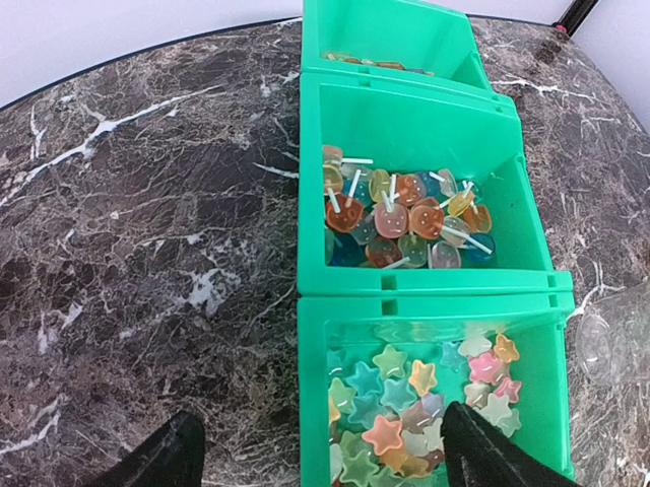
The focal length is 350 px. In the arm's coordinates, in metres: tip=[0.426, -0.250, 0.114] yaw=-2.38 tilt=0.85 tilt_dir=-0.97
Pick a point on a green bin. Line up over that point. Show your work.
Green bin: at (352, 325)
Going straight down, the gripper lands at: (314, 423)
Error right in the image: about 0.018 m
Error up in the image: about 0.037 m
Image right, in the arm's axes = (cos(yaw), sin(yaw)) = (cos(-2.38), sin(-2.38)) = (-0.724, -0.690)
Image up, in the arm's axes = (-sin(yaw), cos(yaw)) = (0.690, -0.724)
Move = error right * image right + error up * image up = 0.018 * (-0.724, -0.690) + 0.037 * (0.690, -0.724) = (0.012, -0.039) m
Target = tip + move = (0.426, -0.250) + (0.012, -0.039) = (0.438, -0.289) m
Length of the move = sqrt(0.012^2 + (-0.039)^2) = 0.041 m
Lined up already (within 0.02 m)? 0.041 >= 0.02, so no
